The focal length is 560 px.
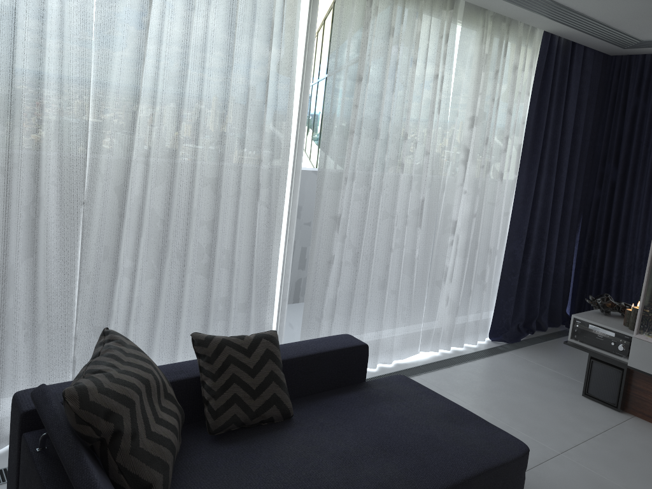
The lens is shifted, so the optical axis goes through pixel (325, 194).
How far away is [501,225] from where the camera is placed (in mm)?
4536

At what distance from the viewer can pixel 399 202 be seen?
12.2ft

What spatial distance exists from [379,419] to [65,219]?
65.8 inches

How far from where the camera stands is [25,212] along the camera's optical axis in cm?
244

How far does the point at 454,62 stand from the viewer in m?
4.24

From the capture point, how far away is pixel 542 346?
4.71 metres

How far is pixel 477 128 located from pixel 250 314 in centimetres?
221

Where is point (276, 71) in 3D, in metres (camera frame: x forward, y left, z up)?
(3.08, 0.27, 0.67)

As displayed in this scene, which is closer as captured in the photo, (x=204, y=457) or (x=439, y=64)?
(x=204, y=457)

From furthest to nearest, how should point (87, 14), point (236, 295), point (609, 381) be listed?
1. point (609, 381)
2. point (236, 295)
3. point (87, 14)

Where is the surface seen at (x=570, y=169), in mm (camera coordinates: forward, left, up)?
(5044, -2190, 227)

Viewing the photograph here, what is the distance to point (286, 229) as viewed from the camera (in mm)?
3405

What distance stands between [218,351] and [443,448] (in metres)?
1.02

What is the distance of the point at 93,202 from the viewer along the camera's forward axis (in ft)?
8.55

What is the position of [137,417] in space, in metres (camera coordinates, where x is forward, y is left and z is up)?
(1.76, 0.59, -0.70)

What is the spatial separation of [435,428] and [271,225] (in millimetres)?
1388

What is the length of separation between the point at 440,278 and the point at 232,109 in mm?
2059

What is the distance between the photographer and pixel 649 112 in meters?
4.85

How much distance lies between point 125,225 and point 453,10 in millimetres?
2506

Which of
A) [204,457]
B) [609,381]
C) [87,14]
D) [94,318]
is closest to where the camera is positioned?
[204,457]

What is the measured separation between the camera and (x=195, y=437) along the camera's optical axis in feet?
7.30

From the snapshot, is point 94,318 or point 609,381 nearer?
point 94,318

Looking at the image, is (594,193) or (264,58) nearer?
(264,58)
